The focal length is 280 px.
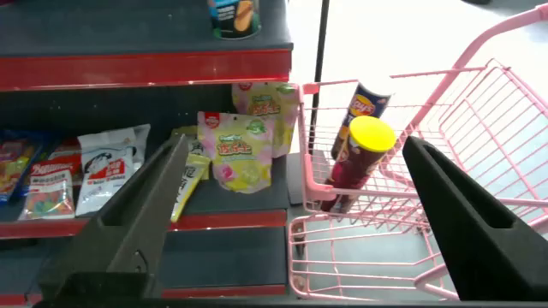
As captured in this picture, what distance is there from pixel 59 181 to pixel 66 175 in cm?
2.1

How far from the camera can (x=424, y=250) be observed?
108.3 cm

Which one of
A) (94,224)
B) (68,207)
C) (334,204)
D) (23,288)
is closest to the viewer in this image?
(94,224)

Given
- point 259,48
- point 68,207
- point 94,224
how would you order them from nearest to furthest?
point 94,224
point 259,48
point 68,207

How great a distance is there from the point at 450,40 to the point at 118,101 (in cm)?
250.8

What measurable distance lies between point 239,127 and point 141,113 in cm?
35.9

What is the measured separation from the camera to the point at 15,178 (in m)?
0.712

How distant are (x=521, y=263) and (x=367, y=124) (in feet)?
1.230

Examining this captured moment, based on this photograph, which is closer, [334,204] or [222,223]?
[334,204]

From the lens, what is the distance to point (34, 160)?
0.766 meters

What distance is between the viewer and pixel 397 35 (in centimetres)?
230.4

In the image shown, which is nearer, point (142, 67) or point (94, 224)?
point (94, 224)

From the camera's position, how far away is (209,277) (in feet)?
3.117

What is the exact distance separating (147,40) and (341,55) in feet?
6.361

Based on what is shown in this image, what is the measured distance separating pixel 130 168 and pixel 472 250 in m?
0.750

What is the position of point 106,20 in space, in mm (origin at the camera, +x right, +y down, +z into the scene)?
(-250, -204, 432)

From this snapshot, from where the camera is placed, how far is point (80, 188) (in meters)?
0.701

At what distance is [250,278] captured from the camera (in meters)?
0.941

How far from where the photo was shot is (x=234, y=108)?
2.604 feet

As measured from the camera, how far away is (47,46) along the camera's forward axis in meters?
0.377

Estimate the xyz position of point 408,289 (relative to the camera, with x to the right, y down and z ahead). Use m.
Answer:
(0.484, 0.478, 0.988)

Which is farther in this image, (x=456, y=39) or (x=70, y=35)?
(x=456, y=39)

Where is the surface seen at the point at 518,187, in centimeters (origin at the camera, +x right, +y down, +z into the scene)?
(117.6, 16.2, 132.9)
